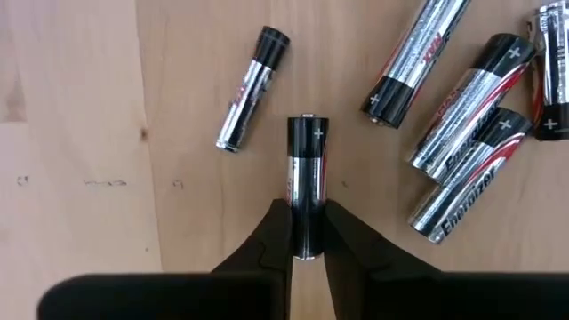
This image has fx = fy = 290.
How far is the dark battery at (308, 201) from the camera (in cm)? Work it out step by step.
True size ≈ 4.6 cm
Edges: (308, 114), (308, 259)
Size in pixels = 259 − 114 = 145 px
Depth = focal length × true size ÷ size in pixels = 290 × 4.6 ÷ 145 = 9.2 cm
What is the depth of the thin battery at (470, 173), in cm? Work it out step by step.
True size ≈ 4.6 cm
Edges: (423, 234), (517, 114)
Size in pixels = √((517 − 423)² + (234 − 114)²) = 152 px
Depth = focal length × true size ÷ size in pixels = 290 × 4.6 ÷ 152 = 8.8 cm
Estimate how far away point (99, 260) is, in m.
0.11
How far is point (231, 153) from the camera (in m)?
0.10
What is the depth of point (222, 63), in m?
0.09
